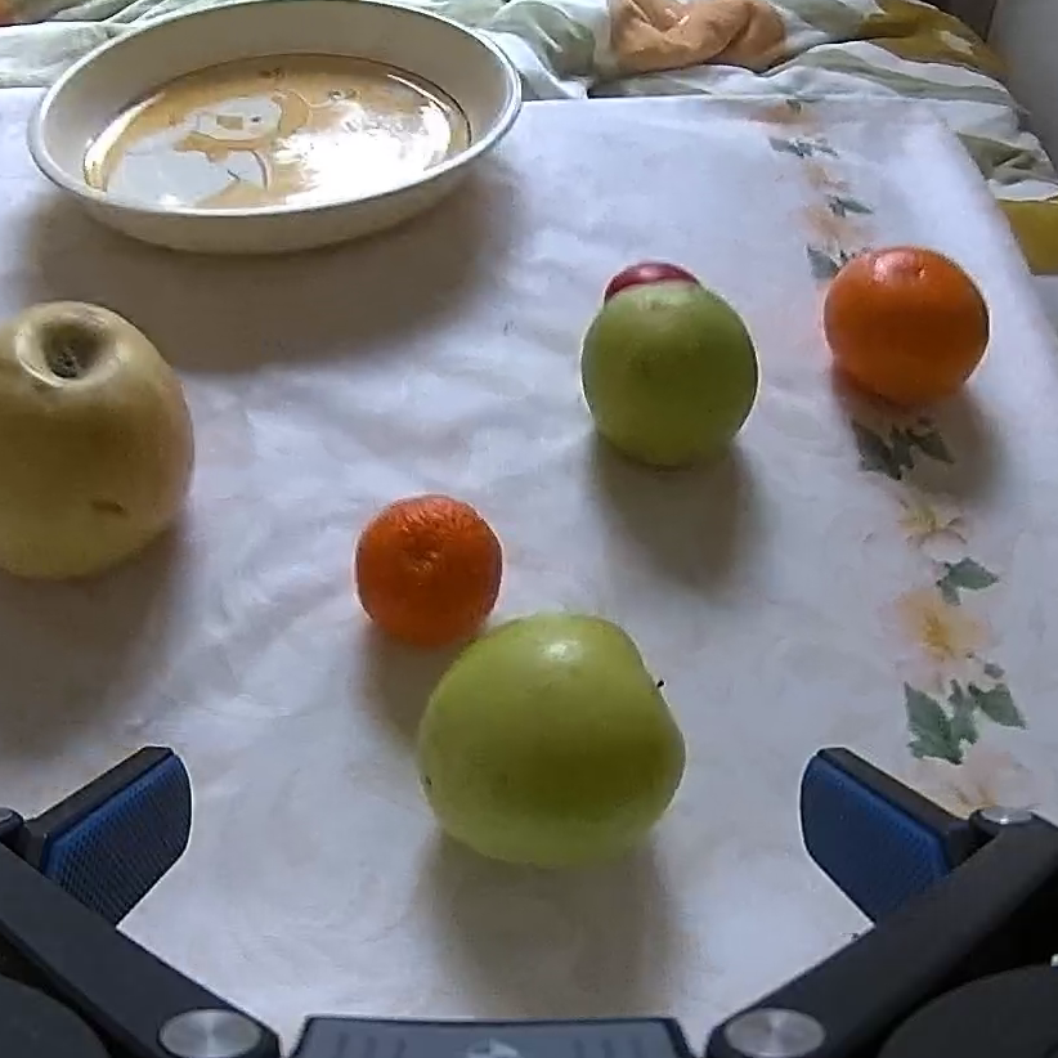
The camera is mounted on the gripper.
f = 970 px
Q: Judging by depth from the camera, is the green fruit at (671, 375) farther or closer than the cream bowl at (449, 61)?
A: closer
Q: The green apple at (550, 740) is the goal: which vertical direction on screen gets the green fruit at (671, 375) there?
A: down
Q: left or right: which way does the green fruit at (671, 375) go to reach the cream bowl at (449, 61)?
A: left
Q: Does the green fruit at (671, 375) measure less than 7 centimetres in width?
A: Yes
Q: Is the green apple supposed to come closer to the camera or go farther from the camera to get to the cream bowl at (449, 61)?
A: farther
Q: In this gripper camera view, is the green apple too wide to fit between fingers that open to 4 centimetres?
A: Yes
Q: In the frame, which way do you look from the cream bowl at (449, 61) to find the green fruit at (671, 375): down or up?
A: down
